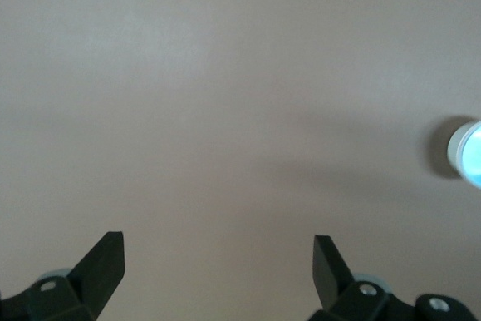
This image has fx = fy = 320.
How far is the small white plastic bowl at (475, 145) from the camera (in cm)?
53.5
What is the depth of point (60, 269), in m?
0.614
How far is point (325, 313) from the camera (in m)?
0.086
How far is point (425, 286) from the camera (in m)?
0.611
